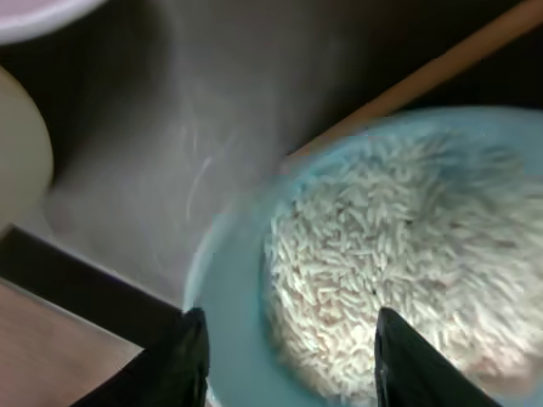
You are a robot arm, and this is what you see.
The lateral move that lines the hand up with the rice at (424, 272) is 43 millimeters right.
Along the tool axis, the rice at (424, 272) sits beyond the tool tip by 32 millimeters.
